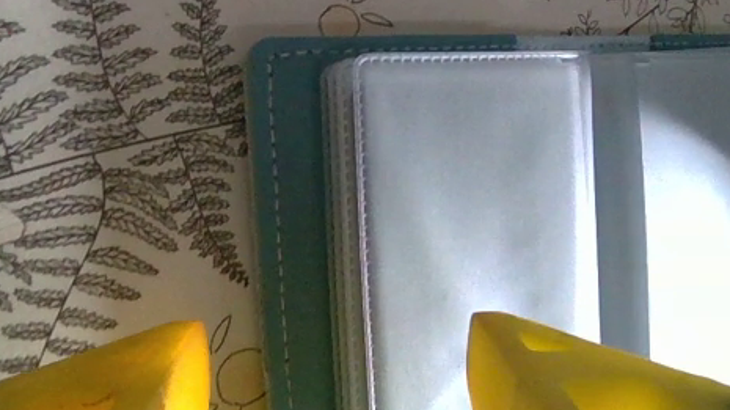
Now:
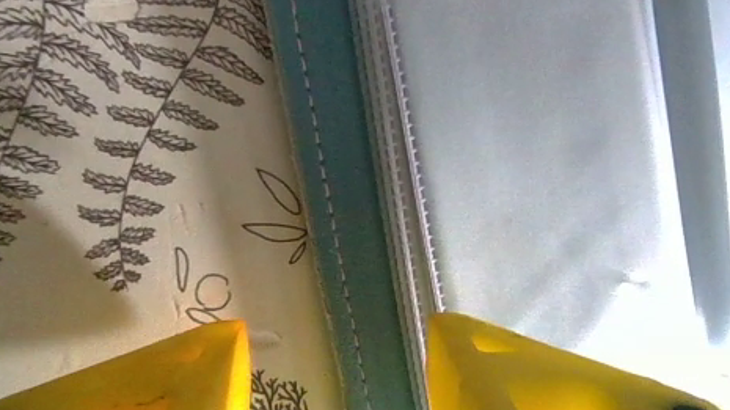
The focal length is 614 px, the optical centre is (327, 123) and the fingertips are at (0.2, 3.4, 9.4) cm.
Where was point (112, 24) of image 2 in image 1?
out of view
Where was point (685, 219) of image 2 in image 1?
[603, 313]
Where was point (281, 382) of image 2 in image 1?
out of view
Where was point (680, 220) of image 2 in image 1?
[598, 315]
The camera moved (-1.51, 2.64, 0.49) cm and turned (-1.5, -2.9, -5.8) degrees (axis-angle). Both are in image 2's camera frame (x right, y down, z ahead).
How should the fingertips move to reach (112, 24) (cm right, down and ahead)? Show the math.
Same point in image 1: out of view, so can't triangulate
Estimated depth ≈ 9.1 cm
Right of the camera = (x − centre x) × depth / focal length = (112 − 327) × 9.1 / 614 = -3.2 cm
Down from the camera = (y − centre y) × depth / focal length = (24 − 123) × 9.1 / 614 = -1.5 cm
From the fingertips = (right, down, depth) − fingertips = (-3.2, -1.5, 9.1) − (0.2, 3.4, 9.4) = (-3.4, -4.9, -0.3) cm
Would the fingertips close on that exact spot? no
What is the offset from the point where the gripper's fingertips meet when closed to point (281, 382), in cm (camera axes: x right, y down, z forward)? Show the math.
Same point in image 1: out of view, so can't triangulate
Estimated depth ≈ 10.3 cm
Right of the camera = (x − centre x) × depth / focal length = (281 − 327) × 10.3 / 614 = -0.8 cm
Down from the camera = (y − centre y) × depth / focal length = (382 − 123) × 10.3 / 614 = 4.3 cm
From the fingertips = (right, down, depth) − fingertips = (-0.8, 4.3, 10.3) − (0.2, 3.4, 9.4) = (-1.0, 0.9, 0.9) cm
Would the fingertips close on that exact spot? maybe
